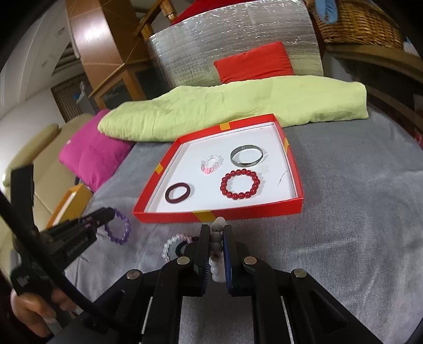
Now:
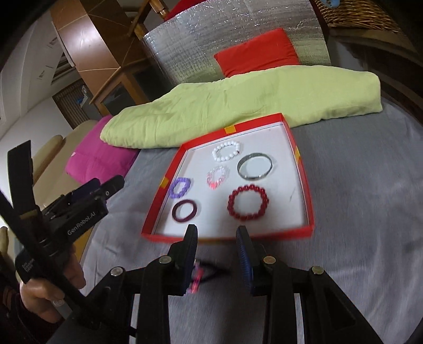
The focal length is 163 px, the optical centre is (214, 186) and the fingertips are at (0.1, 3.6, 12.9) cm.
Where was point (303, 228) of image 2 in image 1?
[293, 201]
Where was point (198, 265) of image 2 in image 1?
[190, 240]
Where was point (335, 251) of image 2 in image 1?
[325, 224]
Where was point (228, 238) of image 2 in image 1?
[220, 211]
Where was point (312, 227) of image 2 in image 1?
[301, 200]
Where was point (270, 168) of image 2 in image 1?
[261, 157]
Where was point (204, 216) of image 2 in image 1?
[197, 195]
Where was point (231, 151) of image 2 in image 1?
[225, 145]
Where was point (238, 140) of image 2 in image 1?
[232, 136]
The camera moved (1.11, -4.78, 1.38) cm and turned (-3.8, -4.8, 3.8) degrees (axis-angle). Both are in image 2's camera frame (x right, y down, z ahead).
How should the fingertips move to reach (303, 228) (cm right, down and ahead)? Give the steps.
Match in image 1: (293, 201)
Lens distortion: too large to triangulate
Depth: about 14.9 cm
Right of the camera: about 9.4 cm
Down from the camera: about 4.5 cm
From the fingertips = (right, down, depth) - fingertips = (9.4, 4.5, 14.9) - (0.1, 3.6, 12.9) = (9.3, 0.9, 2.0) cm
Between the fingers? no
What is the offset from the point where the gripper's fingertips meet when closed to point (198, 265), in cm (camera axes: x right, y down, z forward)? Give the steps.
Match in image 1: (190, 240)
Lens distortion: too large to triangulate
Depth: about 19.7 cm
Right of the camera: about -2.1 cm
Down from the camera: about 10.5 cm
From the fingertips = (right, down, depth) - fingertips = (-2.1, 10.5, 19.7) - (0.1, 3.6, 12.9) = (-2.2, 6.9, 6.8) cm
Between the fingers? no
